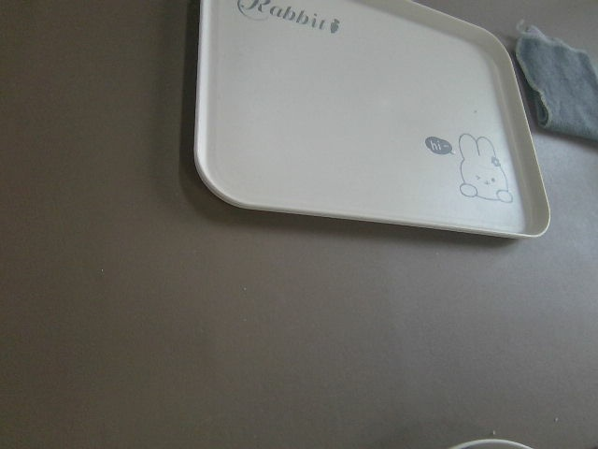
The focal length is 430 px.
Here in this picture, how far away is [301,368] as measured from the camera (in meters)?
0.256

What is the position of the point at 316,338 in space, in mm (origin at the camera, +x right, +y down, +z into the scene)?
(10, 68, 266)

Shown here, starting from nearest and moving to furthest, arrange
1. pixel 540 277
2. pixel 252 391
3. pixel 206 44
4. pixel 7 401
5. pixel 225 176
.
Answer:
pixel 7 401 → pixel 252 391 → pixel 225 176 → pixel 206 44 → pixel 540 277

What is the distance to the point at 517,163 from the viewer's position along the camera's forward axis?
400 millimetres

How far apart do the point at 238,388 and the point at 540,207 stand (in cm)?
30.4

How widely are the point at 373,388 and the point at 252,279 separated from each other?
0.102 meters

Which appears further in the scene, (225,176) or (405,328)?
(405,328)

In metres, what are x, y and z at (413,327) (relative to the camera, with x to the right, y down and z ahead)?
(0.078, 0.069, 0.298)

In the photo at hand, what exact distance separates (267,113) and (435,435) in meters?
0.240

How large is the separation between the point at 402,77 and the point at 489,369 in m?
0.243

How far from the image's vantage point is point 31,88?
0.246 meters

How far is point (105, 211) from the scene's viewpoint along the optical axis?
24.0 cm

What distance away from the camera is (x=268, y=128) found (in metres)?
0.299

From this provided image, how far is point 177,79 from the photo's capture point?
0.286 meters

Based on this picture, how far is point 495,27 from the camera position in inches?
18.34

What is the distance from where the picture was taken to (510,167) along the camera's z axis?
39.3cm

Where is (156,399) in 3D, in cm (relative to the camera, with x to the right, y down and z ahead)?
(-7.2, 8.8, 22.0)

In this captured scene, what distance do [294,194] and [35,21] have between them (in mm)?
188

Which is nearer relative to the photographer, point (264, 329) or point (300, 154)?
point (264, 329)

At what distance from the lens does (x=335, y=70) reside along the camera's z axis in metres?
0.342

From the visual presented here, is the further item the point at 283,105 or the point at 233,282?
the point at 283,105

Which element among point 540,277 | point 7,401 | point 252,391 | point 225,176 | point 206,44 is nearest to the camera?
point 7,401

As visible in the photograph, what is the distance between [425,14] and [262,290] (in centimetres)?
31.1
